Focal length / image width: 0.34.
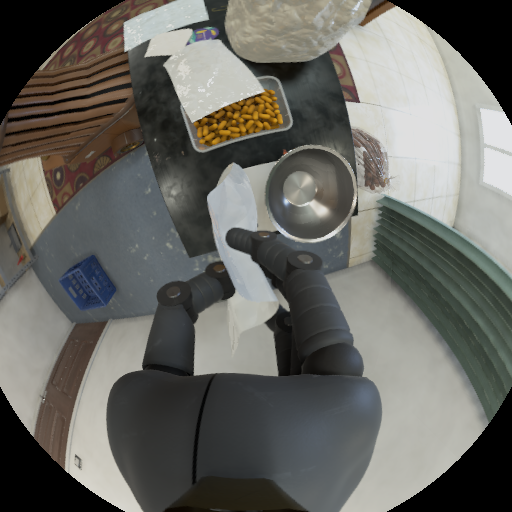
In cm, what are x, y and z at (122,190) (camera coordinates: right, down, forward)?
(-64.5, -31.6, 62.0)

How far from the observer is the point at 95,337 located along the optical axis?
901mm

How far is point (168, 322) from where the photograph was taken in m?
0.068

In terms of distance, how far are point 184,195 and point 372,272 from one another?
1069 millimetres

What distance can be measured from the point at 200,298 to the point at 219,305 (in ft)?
3.206

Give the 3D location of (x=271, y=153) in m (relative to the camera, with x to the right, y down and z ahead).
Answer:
(0.036, -0.237, 0.352)

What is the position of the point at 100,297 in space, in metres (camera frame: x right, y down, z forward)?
(-0.946, 0.252, 0.731)

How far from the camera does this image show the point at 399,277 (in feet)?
2.464

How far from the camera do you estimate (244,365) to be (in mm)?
652

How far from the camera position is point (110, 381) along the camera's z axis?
578 mm

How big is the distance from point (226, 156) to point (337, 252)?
2.711 ft

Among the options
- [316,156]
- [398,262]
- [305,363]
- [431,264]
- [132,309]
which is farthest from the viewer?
[132,309]

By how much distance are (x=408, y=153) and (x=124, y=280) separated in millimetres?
1955

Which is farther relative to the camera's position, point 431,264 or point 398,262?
point 398,262

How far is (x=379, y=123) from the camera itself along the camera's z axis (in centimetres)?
55.1

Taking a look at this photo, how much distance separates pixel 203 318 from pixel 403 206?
1.257m

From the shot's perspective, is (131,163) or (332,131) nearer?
(332,131)

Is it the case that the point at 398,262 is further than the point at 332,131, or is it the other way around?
the point at 398,262

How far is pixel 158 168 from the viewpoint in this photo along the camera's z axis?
1.098 feet

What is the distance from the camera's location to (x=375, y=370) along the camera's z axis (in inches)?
18.19

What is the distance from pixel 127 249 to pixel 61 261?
0.807m

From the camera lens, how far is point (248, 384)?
3.0 cm

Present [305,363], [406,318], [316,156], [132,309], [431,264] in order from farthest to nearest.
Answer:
1. [132,309]
2. [406,318]
3. [431,264]
4. [316,156]
5. [305,363]
